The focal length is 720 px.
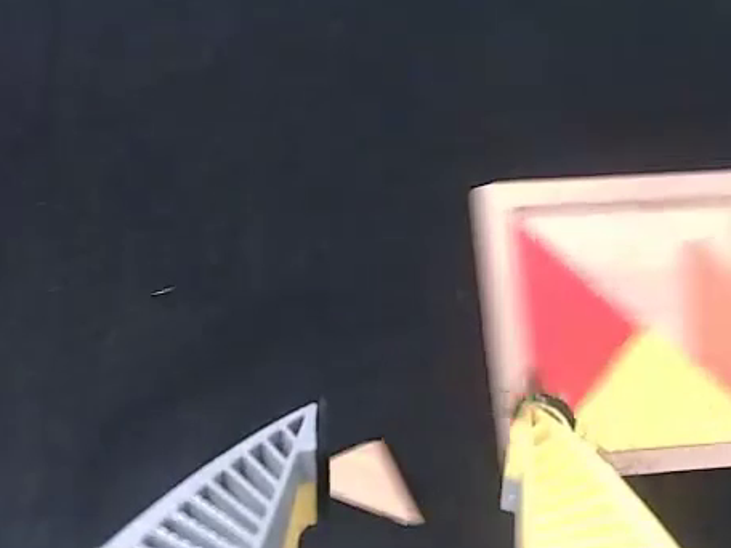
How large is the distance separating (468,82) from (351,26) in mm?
56

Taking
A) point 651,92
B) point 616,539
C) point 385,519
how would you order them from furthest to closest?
point 651,92 → point 385,519 → point 616,539

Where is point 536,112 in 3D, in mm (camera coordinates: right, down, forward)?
(74, -70, 319)

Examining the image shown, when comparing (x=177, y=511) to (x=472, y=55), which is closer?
(x=177, y=511)

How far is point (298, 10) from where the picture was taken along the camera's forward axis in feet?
1.044

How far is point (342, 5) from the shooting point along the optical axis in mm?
321

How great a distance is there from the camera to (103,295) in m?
0.286

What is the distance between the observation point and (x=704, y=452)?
0.926ft

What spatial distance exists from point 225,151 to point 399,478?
0.150 metres

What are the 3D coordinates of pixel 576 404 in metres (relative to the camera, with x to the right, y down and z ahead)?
(0.085, 0.053, 0.288)

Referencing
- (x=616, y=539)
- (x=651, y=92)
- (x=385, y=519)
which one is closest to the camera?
(x=616, y=539)

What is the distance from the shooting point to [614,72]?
0.331m

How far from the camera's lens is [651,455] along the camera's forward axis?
0.282 meters

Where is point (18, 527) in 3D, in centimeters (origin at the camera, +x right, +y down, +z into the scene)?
(-12.8, 9.4, 26.6)

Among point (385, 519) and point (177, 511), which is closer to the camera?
point (177, 511)

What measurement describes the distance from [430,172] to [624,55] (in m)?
0.109

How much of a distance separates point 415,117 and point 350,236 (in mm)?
60

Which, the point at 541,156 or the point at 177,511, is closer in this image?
the point at 177,511

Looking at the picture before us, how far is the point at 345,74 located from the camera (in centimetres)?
31.4

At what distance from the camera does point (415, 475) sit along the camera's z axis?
11.02 inches

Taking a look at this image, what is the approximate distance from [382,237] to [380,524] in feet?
0.377

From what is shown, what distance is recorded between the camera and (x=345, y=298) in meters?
0.292

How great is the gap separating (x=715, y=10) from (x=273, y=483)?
1.074ft
